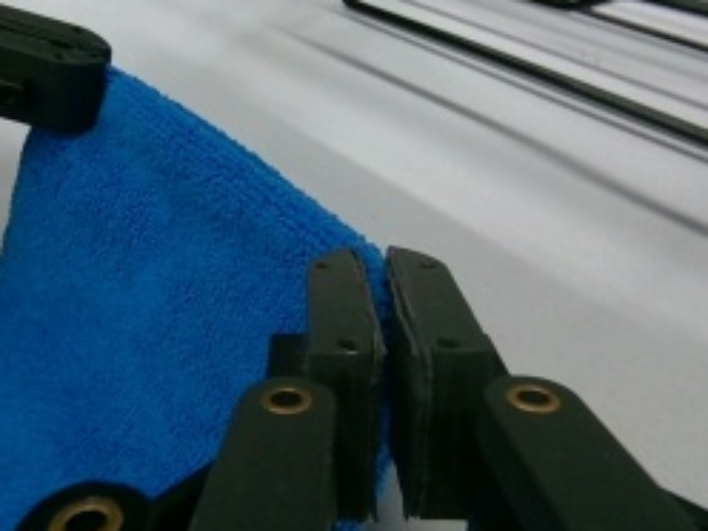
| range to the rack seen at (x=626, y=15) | 21.9 cm |
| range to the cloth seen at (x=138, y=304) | 16.9 cm |
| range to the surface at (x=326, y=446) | 6.2 cm |
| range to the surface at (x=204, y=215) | 16.1 cm |
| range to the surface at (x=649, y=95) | 19.7 cm |
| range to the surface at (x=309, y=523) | 5.1 cm |
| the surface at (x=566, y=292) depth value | 16.7 cm |
